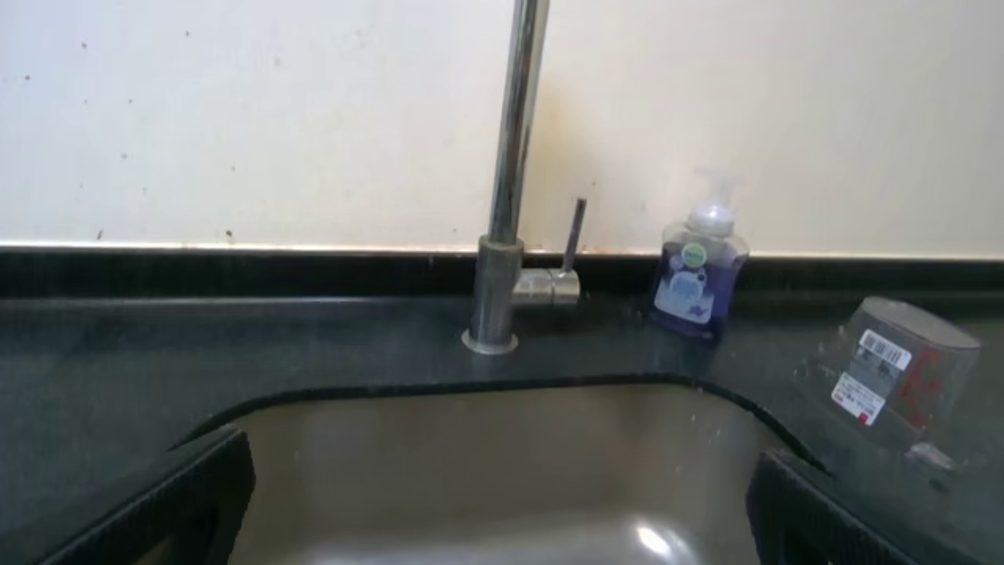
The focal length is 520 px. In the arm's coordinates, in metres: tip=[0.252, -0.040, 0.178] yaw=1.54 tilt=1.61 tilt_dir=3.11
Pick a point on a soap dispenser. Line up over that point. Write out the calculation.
Soap dispenser: pixel (702, 273)
Spot straight below the gripper: below the picture
Gap right in the picture ≈ 0.190 m
Gap up in the picture ≈ 0.370 m
Picture right, in the arm's axes = (cos(yaw), sin(yaw)) = (cos(1.54), sin(1.54)) = (0.031, 1.000)
Picture up, in the arm's axes = (-sin(yaw), cos(yaw)) = (-1.000, 0.031)
Move = gap right × picture right + gap up × picture up = 0.190 × (0.031, 1.000) + 0.370 × (-1.000, 0.031) = (-0.364, 0.201) m
Target = tip + move = (0.252, -0.040) + (-0.364, 0.201) = (-0.112, 0.161) m
Length of the move = √((-0.364)² + 0.201²) = 0.416 m
Already lined up (within 0.02 m)? 0.416 ≥ 0.02, so no
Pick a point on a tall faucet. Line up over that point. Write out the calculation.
Tall faucet: pixel (510, 174)
Spot straight below the gripper: below the picture
Gap right in the picture ≈ 0.003 m
Gap up in the picture ≈ 0.316 m
Picture right, in the arm's axes = (cos(yaw), sin(yaw)) = (cos(1.54), sin(1.54)) = (0.031, 1.000)
Picture up, in the arm's axes = (-sin(yaw), cos(yaw)) = (-1.000, 0.031)
Move = gap right × picture right + gap up × picture up = 0.003 × (0.031, 1.000) + 0.316 × (-1.000, 0.031) = (-0.316, 0.013) m
Target = tip + move = (0.252, -0.040) + (-0.316, 0.013) = (-0.064, -0.027) m
Length of the move = √((-0.316)² + 0.013²) = 0.316 m
Already lined up (within 0.02 m)? 0.316 ≥ 0.02, so no
